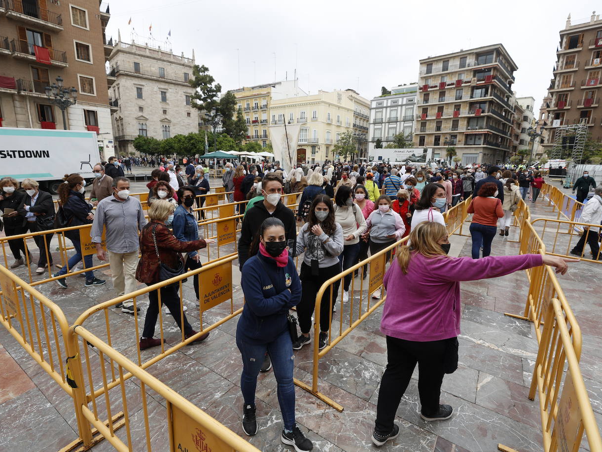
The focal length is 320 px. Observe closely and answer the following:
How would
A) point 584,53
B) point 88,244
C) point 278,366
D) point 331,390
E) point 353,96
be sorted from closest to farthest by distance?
point 278,366 < point 331,390 < point 88,244 < point 584,53 < point 353,96

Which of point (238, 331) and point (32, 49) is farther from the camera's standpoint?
point (32, 49)

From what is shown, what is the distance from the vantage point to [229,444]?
131 centimetres

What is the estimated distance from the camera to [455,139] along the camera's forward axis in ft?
188

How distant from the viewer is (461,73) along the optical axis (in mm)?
55889

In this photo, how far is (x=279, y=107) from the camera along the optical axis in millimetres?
62495

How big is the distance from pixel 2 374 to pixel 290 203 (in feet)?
27.0

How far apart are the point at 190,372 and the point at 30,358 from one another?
6.19ft

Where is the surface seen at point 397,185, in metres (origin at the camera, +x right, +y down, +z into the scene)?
(2.71, -1.13, 9.06)

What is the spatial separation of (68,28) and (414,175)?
3306 cm

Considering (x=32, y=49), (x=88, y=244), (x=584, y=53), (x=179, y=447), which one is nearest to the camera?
(x=179, y=447)

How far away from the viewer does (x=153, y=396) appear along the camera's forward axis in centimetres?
296

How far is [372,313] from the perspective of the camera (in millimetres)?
4761

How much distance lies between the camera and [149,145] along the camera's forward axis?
134ft

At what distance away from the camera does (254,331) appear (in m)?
2.37

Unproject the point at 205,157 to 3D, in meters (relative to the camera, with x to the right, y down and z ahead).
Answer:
(-8.75, -6.29, 28.87)

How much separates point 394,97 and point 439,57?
16.5 metres

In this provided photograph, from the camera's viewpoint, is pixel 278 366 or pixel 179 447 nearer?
pixel 179 447

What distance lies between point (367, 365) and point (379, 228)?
210 centimetres

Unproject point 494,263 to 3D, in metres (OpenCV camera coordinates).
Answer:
(1.27, 0.24, 2.13)

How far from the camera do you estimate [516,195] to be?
9012 millimetres

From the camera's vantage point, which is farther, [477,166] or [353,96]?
[353,96]

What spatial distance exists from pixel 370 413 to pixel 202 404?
5.00 feet
